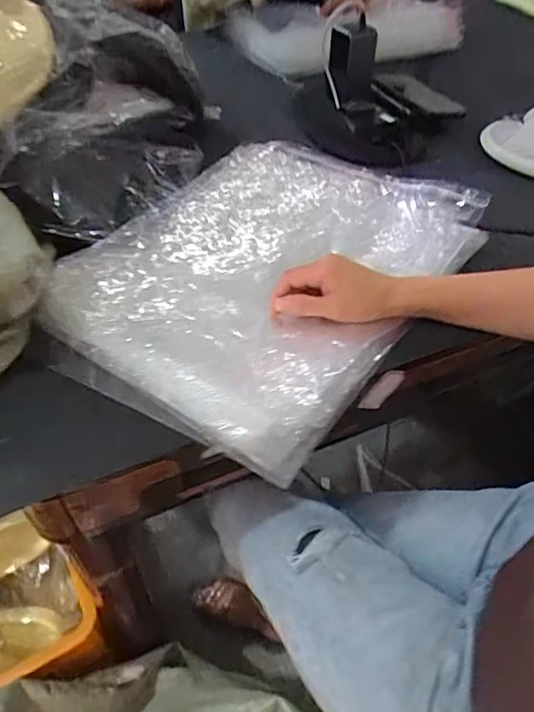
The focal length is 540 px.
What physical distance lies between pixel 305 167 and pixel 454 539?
0.48 m

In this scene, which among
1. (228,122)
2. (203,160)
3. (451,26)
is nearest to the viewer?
(203,160)

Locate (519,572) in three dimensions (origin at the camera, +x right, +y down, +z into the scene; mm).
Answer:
(219, 187, 469)

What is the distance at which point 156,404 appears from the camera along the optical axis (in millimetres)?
438

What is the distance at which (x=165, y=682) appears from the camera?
2.493ft

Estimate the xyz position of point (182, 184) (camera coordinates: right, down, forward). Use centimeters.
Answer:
(-10.3, -20.9, 66.1)

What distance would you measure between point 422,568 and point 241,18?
1.37m

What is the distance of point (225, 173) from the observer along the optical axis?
683 millimetres

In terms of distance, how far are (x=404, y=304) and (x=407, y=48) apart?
94.8 centimetres

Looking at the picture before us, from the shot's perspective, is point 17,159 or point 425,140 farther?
point 425,140

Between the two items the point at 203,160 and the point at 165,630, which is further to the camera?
the point at 165,630

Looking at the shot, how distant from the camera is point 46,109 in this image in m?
0.56

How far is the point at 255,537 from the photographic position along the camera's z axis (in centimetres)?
59.6

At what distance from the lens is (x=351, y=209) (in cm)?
63.8

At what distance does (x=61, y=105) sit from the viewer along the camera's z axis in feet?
1.89

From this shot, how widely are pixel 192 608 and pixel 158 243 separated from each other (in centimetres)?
75.7

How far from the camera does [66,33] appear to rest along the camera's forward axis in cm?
58.8

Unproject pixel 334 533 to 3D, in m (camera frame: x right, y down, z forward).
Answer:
(0.073, 0.193, 0.588)

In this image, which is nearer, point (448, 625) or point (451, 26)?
point (448, 625)

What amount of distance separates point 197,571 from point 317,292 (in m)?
0.93

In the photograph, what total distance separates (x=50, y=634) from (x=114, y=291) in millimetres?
482

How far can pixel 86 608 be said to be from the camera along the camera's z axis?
2.291ft

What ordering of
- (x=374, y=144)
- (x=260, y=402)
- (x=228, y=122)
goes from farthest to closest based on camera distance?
(x=228, y=122) > (x=374, y=144) > (x=260, y=402)
